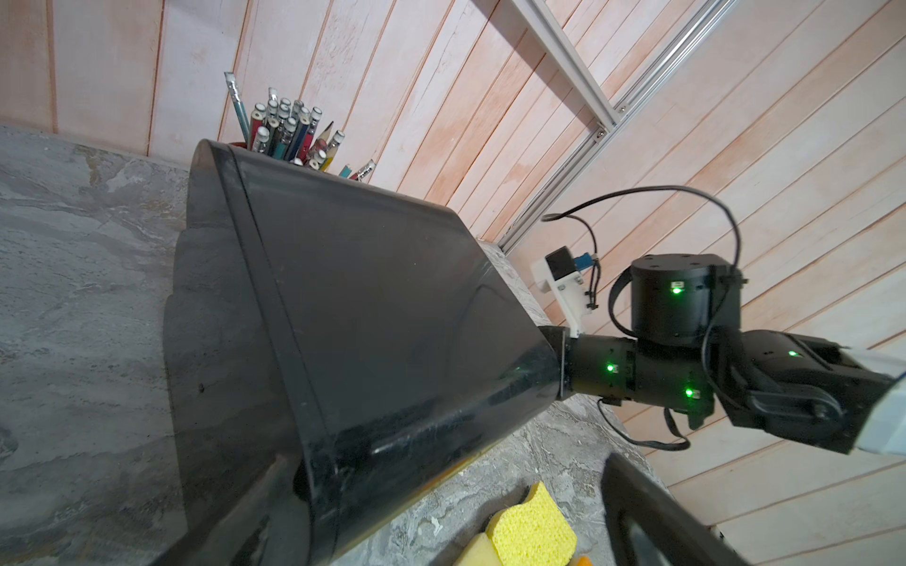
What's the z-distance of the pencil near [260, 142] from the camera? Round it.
Roughly 22 cm.
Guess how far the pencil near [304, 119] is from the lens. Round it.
Roughly 22 cm.
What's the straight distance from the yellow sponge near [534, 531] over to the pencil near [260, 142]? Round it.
Roughly 40 cm.
